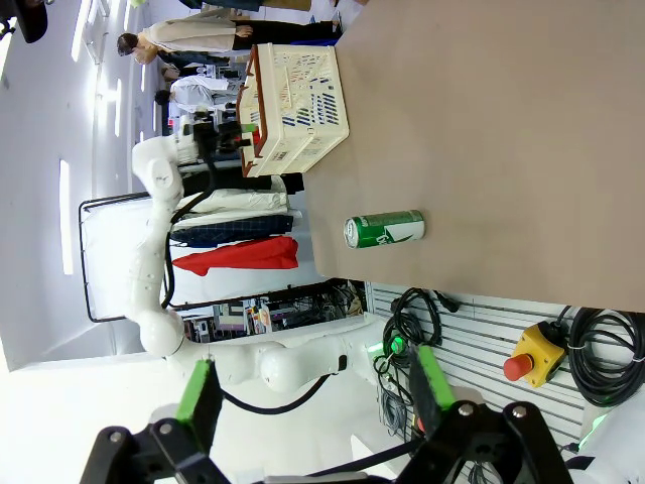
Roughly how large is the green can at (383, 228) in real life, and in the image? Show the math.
Physical size: about 14.0 cm
Edge pixels: (343, 234), (424, 224)
Apparent size = sqrt((424 - 343)^2 + (234 - 224)^2) = 82 px
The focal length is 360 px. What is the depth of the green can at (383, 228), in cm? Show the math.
Depth = focal length * physical size / apparent size = 360 * 14.0 / 82 = 61.5 cm
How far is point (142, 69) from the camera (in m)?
6.368
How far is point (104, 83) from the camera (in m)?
3.943
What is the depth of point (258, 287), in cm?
267.6
